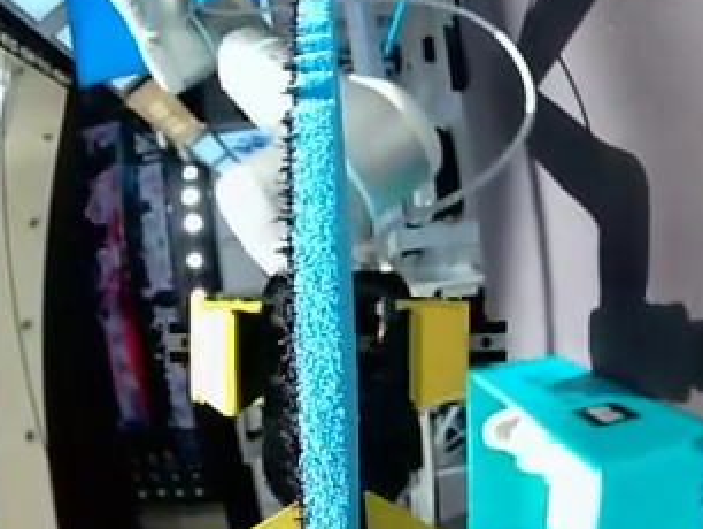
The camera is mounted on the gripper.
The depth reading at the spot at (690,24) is 12 in.
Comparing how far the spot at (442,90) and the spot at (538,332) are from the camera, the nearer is the spot at (538,332).
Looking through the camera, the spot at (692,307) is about 14 in away.
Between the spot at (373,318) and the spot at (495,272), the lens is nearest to the spot at (373,318).
